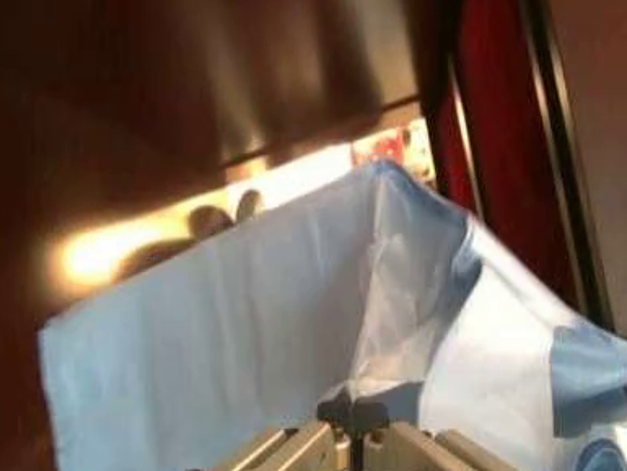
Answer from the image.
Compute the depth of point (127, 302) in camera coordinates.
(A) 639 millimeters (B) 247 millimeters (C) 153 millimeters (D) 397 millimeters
(D) 397 millimeters
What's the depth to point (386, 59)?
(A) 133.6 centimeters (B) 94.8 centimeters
(B) 94.8 centimeters
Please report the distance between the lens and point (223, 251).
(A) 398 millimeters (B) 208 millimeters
(A) 398 millimeters
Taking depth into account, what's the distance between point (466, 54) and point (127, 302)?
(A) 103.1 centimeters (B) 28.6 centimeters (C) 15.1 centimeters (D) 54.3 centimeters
(D) 54.3 centimeters
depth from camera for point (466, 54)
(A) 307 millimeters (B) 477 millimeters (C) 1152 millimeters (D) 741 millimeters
(D) 741 millimeters
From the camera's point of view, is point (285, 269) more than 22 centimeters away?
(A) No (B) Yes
(B) Yes
